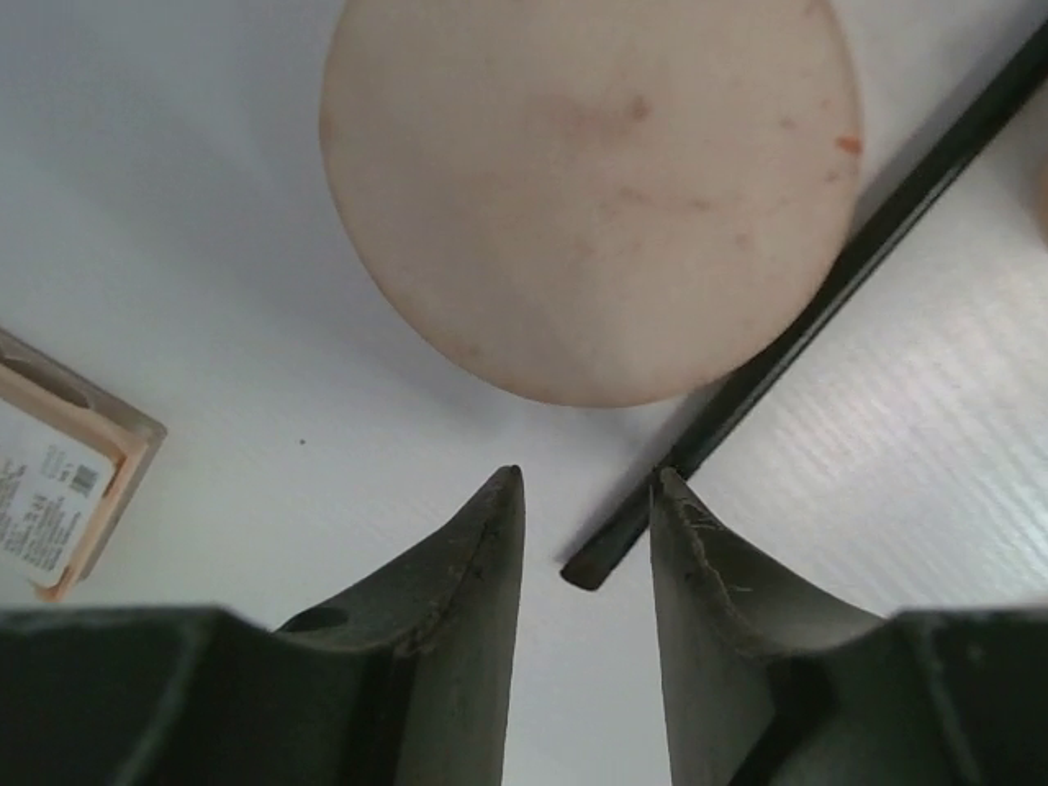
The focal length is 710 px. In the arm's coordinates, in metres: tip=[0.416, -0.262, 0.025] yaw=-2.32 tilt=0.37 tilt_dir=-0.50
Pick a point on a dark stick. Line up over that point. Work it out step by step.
Dark stick: at (755, 377)
Spot straight below the gripper: (590, 449)
Offset right in the image ≈ 0.034 m
Offset up in the image ≈ 0.022 m
Image right, in the arm's axes = (cos(yaw), sin(yaw)) = (cos(-2.32), sin(-2.32)) = (-0.681, -0.732)
Image up, in the arm's axes = (-sin(yaw), cos(yaw)) = (0.732, -0.681)
Move = offset right · image right + offset up · image up = 0.034 · (-0.681, -0.732) + 0.022 · (0.732, -0.681) = (-0.007, -0.040) m
Target = tip + move = (0.416, -0.262) + (-0.007, -0.040) = (0.409, -0.302) m
Distance to move = √((-0.007)² + (-0.040)²) = 0.041 m
Lined up already (within 0.02 m)? 0.041 ≥ 0.02, so no
